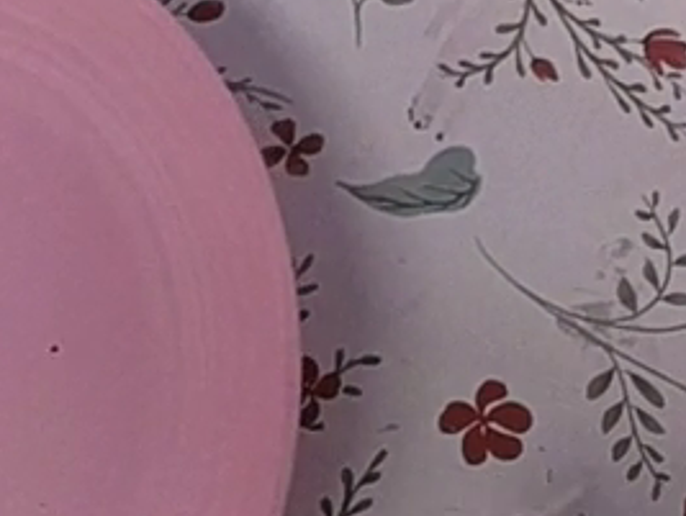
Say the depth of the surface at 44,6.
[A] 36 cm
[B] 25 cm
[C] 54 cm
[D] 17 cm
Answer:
[D]
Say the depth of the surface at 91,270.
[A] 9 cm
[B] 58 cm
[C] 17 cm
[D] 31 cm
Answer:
[C]
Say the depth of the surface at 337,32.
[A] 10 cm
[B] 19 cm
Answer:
[B]
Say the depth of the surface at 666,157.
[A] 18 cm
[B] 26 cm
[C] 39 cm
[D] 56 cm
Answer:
[A]
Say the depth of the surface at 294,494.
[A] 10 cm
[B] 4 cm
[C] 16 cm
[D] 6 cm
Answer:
[C]
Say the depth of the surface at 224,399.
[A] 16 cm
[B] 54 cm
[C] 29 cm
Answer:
[A]
